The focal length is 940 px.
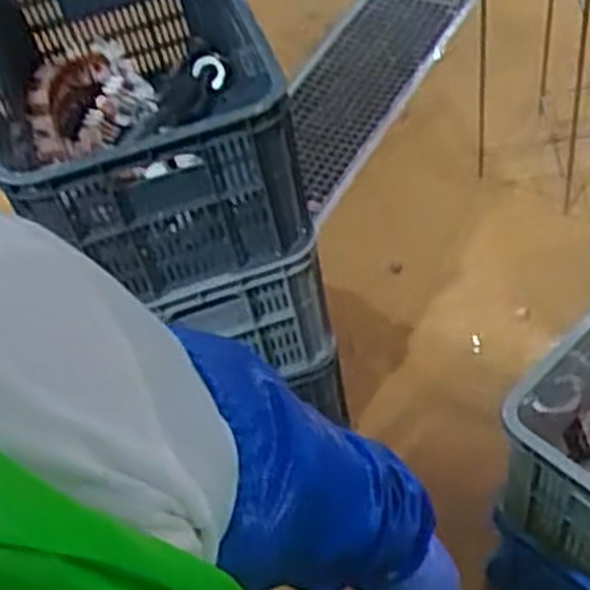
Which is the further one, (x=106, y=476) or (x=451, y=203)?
(x=451, y=203)

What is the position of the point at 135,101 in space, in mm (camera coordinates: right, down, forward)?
(-237, -289, 1467)

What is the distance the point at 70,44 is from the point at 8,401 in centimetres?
132.0

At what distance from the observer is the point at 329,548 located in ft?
1.854

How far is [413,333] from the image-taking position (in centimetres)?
180.2

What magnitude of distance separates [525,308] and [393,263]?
29.5cm

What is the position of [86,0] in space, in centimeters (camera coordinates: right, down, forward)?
(-30.5, -43.3, 146.4)

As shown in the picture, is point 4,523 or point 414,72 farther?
point 414,72

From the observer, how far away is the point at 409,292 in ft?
6.133

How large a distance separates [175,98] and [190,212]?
354 mm

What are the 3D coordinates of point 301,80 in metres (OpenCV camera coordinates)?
(0.018, -0.493, 2.225)

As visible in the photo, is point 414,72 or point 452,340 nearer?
point 452,340

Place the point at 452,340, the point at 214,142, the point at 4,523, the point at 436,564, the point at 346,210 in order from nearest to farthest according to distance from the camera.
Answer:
the point at 4,523 < the point at 436,564 < the point at 214,142 < the point at 452,340 < the point at 346,210

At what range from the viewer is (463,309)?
1.838 m

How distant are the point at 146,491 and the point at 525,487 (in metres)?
1.000

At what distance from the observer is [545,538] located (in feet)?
4.066

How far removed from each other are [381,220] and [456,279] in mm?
219

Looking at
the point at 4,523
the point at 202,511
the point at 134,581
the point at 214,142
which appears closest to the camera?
the point at 4,523

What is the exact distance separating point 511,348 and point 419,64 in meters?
0.806

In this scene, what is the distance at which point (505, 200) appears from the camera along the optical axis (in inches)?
76.32

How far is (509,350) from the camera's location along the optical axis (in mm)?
1767

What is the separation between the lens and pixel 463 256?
1.918 m

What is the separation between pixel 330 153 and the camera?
2092mm
